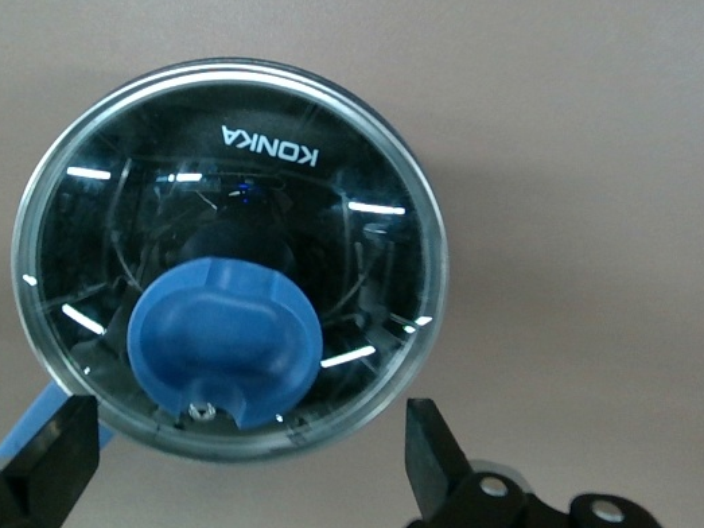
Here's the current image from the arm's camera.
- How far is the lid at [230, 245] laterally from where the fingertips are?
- About 1.1 cm to the left.
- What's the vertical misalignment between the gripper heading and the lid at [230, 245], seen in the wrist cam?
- Just 4.5 cm up.
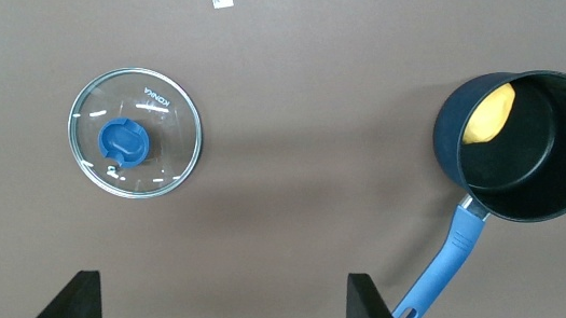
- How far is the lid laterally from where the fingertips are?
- About 12.7 cm to the left.
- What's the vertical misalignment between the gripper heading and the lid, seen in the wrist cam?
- Just 3.3 cm up.
